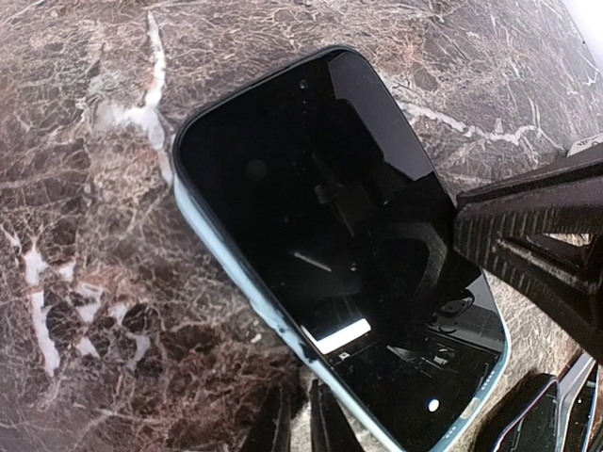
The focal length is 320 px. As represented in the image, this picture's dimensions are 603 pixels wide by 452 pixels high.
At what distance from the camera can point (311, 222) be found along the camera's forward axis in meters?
0.085

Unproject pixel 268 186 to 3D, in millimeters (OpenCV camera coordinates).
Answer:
(-6, -10, 81)

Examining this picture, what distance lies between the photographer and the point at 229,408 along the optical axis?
9.0cm

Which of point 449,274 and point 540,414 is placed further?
point 540,414

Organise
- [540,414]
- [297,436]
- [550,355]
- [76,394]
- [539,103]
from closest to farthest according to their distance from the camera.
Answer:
[76,394]
[297,436]
[540,414]
[550,355]
[539,103]

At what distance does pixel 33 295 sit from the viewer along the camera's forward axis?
0.242ft

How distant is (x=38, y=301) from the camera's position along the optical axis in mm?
74

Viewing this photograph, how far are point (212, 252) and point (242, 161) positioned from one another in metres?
0.029

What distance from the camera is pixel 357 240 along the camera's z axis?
0.296 feet

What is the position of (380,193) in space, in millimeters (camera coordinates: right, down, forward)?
(26, -10, 94)

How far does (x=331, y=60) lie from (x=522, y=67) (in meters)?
0.202

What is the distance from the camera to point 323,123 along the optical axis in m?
0.087

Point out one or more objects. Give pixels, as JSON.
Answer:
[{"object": "thin light-blue phone case", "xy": [219, 256]}]

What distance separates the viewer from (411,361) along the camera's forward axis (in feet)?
0.317

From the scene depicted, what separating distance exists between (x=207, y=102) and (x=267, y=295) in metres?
0.066

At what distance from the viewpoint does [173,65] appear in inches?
3.82

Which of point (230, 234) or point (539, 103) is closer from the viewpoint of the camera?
point (230, 234)
